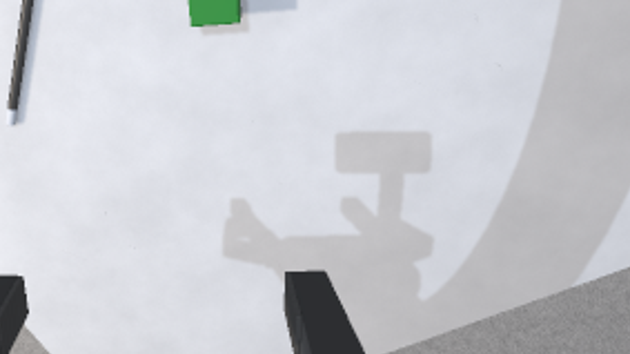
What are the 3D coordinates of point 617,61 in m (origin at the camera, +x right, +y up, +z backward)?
(0.198, 0.079, -0.444)

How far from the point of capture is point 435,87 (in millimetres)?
440

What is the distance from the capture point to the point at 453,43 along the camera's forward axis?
42.6 cm

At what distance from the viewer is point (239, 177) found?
45.7cm

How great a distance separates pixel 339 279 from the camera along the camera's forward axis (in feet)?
1.674

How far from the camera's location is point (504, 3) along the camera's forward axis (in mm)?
417

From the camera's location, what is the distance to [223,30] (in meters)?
0.403

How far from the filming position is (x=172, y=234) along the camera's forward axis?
0.476 meters

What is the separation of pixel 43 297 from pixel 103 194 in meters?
0.131

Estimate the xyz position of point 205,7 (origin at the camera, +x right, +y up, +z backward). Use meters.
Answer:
(-0.072, 0.110, -0.362)

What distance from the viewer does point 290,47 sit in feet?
1.359
